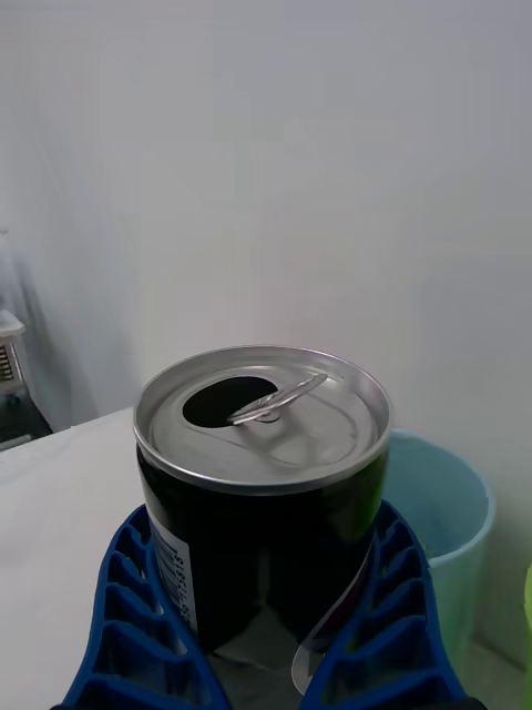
Work out whether the spot at pixel <505, 33> or the spot at pixel <57, 639> is the more distant one.
The spot at pixel <57, 639> is deeper.
Give me the range from the camera to the spot at pixel <74, 432>.
The depth is 0.955 metres.
Where along the depth axis is the spot at pixel <498, 189>, counting from the camera?
I'd estimate 0.311 metres.
what's the real distance the spot at pixel <248, 276> to the spot at pixel <469, 531>
I get 0.388 metres.
camera to the spot at pixel <469, 531> distance pls
That's 0.327 metres.
The spot at pixel <248, 276> or the spot at pixel <449, 265>, which one's closer?
Should be the spot at pixel <449, 265>.
Please give distance of the spot at pixel <449, 265> from the spot at pixel <505, 33>.
That's roughly 0.155 metres.
dist the spot at pixel <74, 432> to the spot at pixel <498, 189>?
Close to 0.912 metres.
